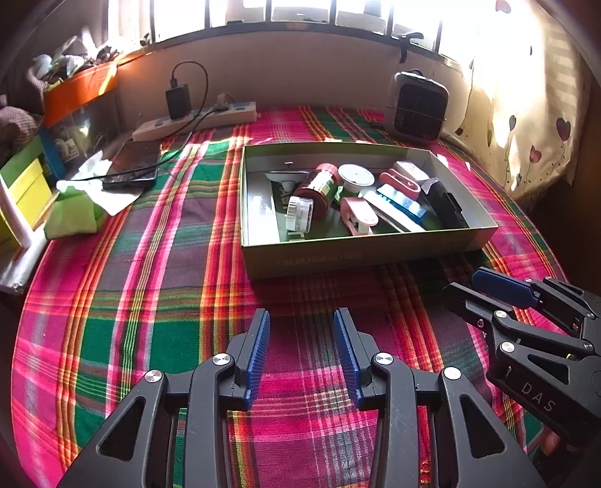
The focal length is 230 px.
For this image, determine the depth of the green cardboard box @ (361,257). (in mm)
162 mm.
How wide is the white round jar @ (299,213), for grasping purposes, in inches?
0.7 in.
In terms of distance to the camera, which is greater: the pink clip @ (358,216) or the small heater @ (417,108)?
The small heater.
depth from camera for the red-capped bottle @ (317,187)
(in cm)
18.1 cm.
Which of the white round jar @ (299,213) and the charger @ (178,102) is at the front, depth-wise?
The white round jar.
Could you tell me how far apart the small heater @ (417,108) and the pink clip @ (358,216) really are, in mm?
311 mm.
